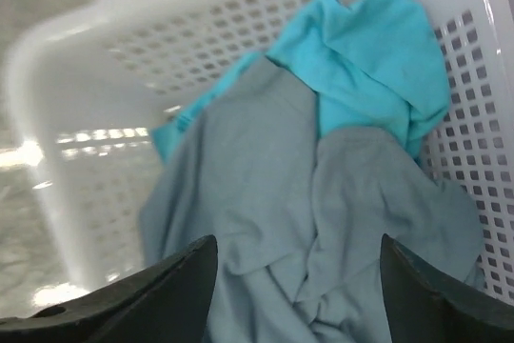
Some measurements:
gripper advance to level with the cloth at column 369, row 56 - 13.8 cm
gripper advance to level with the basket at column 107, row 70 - 11.7 cm
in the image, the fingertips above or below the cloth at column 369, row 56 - below
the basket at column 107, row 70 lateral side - left
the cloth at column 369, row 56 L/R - right
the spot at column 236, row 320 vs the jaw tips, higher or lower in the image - lower
